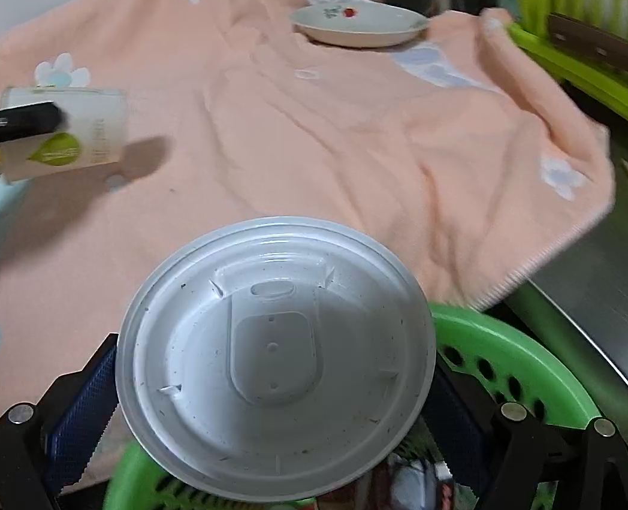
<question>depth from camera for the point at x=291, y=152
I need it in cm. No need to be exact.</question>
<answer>About 24 cm</answer>
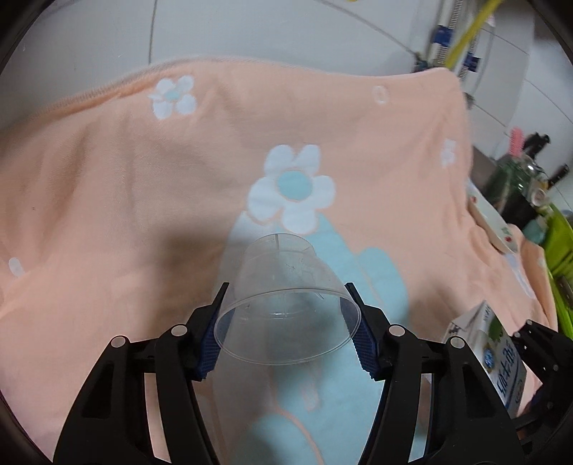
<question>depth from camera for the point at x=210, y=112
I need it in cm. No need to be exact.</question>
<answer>About 13 cm</answer>
